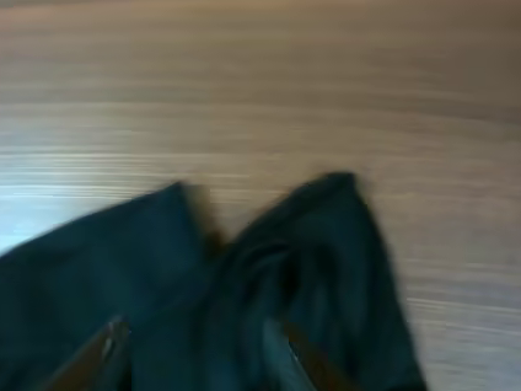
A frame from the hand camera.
Prompt: Along the approach direction, how far is the black fabric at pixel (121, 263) past the fingertips, in centimetres?
Response: 16.9

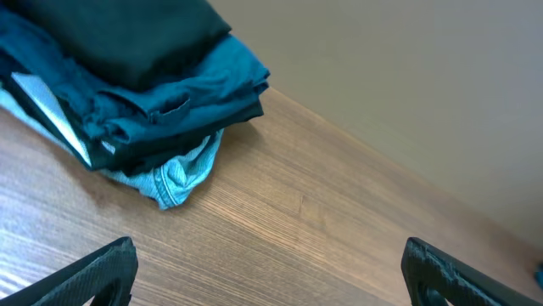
Prompt: Along the approach direction, how far is the black fabric at pixel (138, 39) past the fingertips, in centimetres?
Response: 17.9

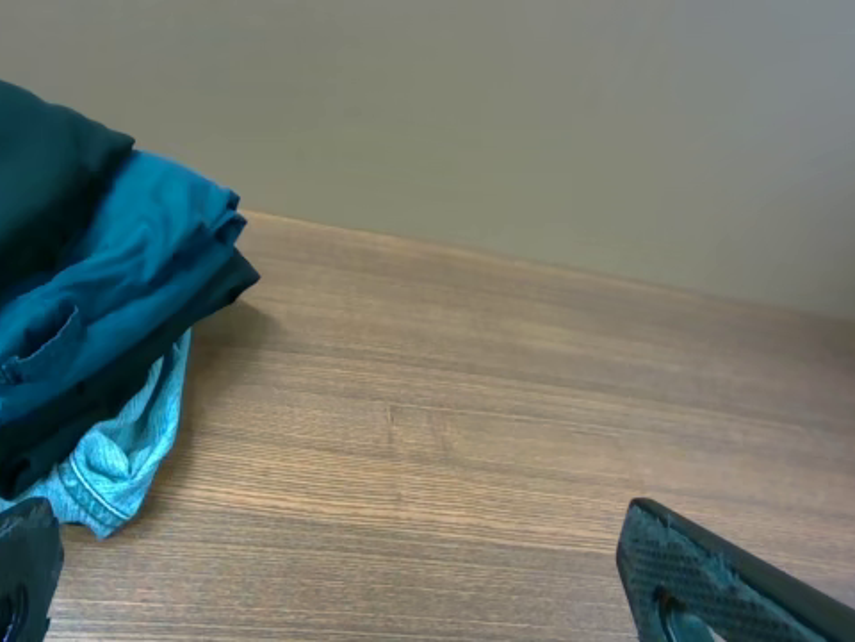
Prompt: Along the approach direction, how far is the pale light-blue garment at pixel (97, 487) past the fingertips, in centimetres?
Response: 12.6

